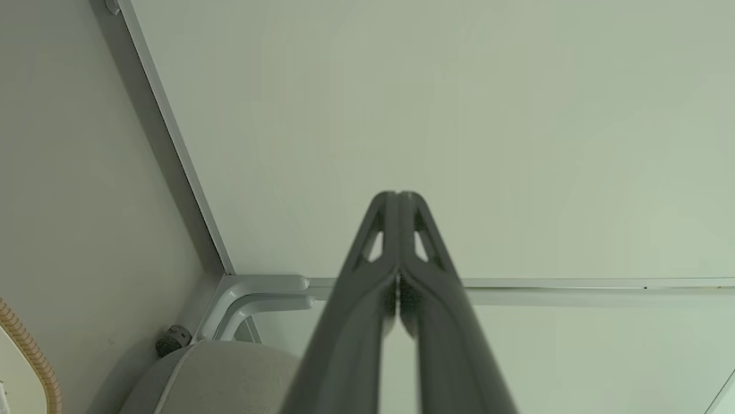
From the viewpoint of this shot, is point column 414, row 58 under 200 centimetres away?
Yes
So which is further, point column 704, row 394 or point column 469, row 21?
point column 704, row 394
Estimate the camera's range to point column 51, row 87. [cm] Number only.
58.6
What depth does the camera see point column 266, row 262 at? [cm] Number only.
91.3
Say the depth of point column 543, row 284. [cm] Number only.
86.3
How much distance separates the camera from point column 72, row 170? [cm] Number only.
62.5
Any idea how far point column 72, row 170 is from point column 469, row 21? [cm] Number only.
60.0
